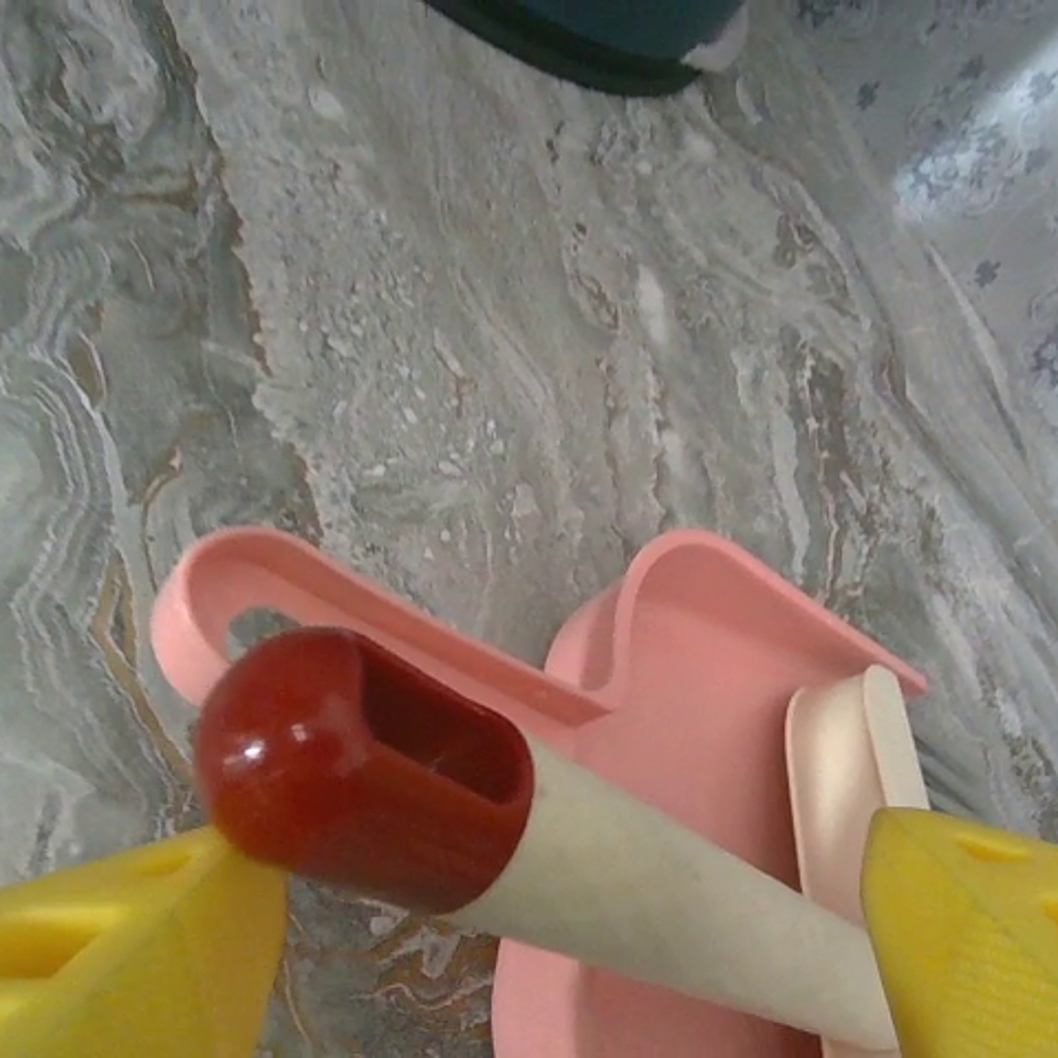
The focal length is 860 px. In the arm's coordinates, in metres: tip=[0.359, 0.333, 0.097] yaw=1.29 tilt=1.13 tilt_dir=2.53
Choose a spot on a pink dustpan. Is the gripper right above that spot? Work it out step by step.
Pink dustpan: at (666, 684)
Spot straight below the gripper: (561, 860)
Error right in the picture: about 0.074 m
Error up in the picture: about 0.063 m
Picture right, in the arm's axes = (cos(yaw), sin(yaw)) = (cos(1.29), sin(1.29)) = (0.277, 0.961)
Picture up, in the arm's axes = (-sin(yaw), cos(yaw)) = (-0.961, 0.277)
Move = error right * picture right + error up * picture up = 0.074 * (0.277, 0.961) + 0.063 * (-0.961, 0.277) = (-0.040, 0.089) m
Target = tip + move = (0.359, 0.333) + (-0.040, 0.089) = (0.319, 0.422) m
Length of the move = sqrt((-0.040)^2 + 0.089^2) = 0.098 m
Lined up (within 0.02 m)? 0.098 >= 0.02, so no
